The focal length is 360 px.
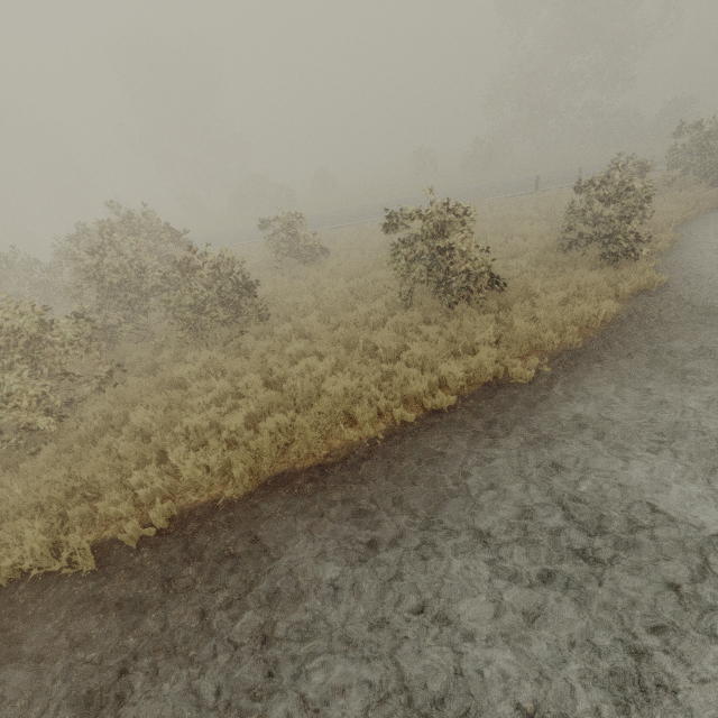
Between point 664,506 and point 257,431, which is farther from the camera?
point 257,431

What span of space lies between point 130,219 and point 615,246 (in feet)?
48.7

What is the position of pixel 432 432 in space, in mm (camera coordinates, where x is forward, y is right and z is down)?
(6059, 1240, 1240)

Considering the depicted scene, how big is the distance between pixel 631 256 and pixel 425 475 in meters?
8.97

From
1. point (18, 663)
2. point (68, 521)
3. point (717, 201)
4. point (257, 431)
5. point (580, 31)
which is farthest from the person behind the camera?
point (580, 31)

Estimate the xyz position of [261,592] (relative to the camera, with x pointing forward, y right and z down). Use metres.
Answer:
(4.27, -1.16, 2.78)

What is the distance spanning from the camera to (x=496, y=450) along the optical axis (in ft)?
18.2

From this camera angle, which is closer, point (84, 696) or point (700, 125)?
point (84, 696)

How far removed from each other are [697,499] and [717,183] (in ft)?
60.3

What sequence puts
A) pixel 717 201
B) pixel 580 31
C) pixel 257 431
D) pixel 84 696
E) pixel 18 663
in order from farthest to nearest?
pixel 580 31, pixel 717 201, pixel 257 431, pixel 18 663, pixel 84 696

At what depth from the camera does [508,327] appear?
8.31 meters

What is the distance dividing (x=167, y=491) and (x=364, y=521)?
125 inches

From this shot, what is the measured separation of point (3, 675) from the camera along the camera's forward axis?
394 cm

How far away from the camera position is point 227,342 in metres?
10.3

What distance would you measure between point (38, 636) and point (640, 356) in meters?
10.2

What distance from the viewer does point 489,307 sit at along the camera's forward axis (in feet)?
29.5

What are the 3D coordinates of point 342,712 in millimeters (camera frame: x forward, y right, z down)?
(3287, -149, 3241)

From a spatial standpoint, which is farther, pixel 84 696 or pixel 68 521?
pixel 68 521

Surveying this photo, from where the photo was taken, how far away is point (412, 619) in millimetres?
3828

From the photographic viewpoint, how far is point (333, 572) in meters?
4.35
